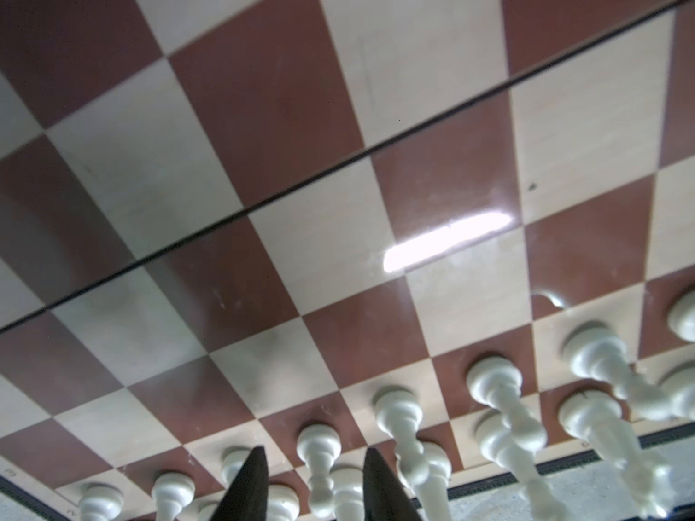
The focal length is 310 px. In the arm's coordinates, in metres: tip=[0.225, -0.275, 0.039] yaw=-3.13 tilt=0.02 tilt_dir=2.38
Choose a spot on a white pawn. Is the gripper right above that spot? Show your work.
White pawn: pixel (318, 447)
Going straight down, the gripper lands at: (310, 416)
Error right in the image ~ 0.003 m
Error up in the image ~ -0.010 m
Image right, in the arm's axes = (cos(yaw), sin(yaw)) = (cos(-3.13), sin(-3.13)) = (-1.000, -0.012)
Image up, in the arm's axes = (-sin(yaw), cos(yaw)) = (0.012, -1.000)
Move = error right * image right + error up * image up = 0.003 * (-1.000, -0.012) + (-0.010) * (0.012, -1.000) = (-0.003, 0.010) m
New position = tip + move = (0.225, -0.275) + (-0.003, 0.010) = (0.222, -0.265) m
Length of the move = sqrt((-0.003)**2 + 0.010**2) = 0.010 m
Lined up (within 0.02 m)? 0.010 < 0.02, so yes
